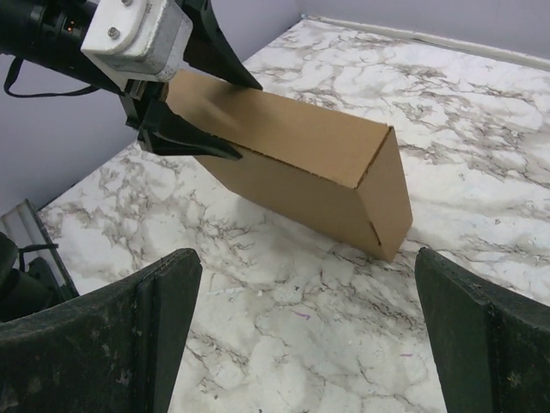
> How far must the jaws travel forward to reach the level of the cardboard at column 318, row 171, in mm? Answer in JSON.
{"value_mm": 126}
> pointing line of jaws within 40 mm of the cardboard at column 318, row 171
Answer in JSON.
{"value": false}
